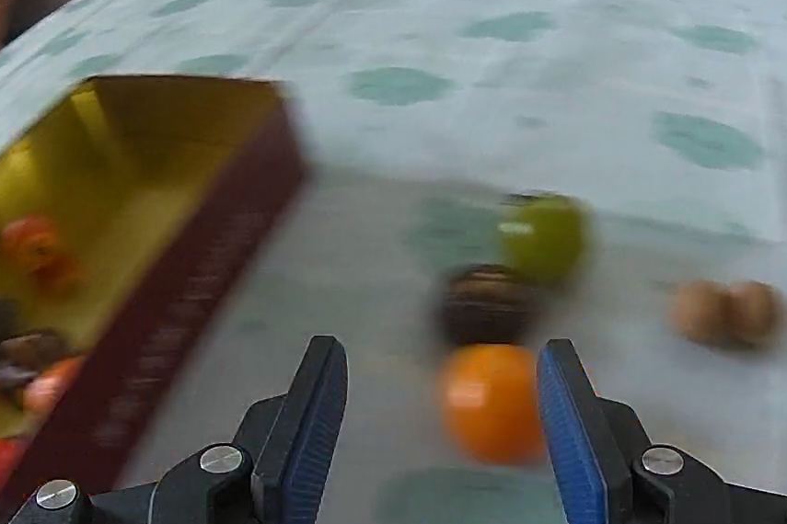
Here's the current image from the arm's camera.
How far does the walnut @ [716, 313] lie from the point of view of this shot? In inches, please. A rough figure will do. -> The walnut @ [716, 313] has a depth from the camera of 7 in.
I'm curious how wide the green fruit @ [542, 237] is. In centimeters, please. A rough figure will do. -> A grasp on the green fruit @ [542, 237] requires a jaw opening of about 3 cm.
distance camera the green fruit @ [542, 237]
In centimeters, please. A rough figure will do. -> Relative to the camera, the green fruit @ [542, 237] sits at a depth of 21 cm.
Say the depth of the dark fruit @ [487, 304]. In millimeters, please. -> The dark fruit @ [487, 304] lies at roughly 197 mm from the camera.
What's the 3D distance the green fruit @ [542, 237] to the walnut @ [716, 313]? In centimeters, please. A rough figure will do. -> The actual distance between the green fruit @ [542, 237] and the walnut @ [716, 313] is close to 7 cm.
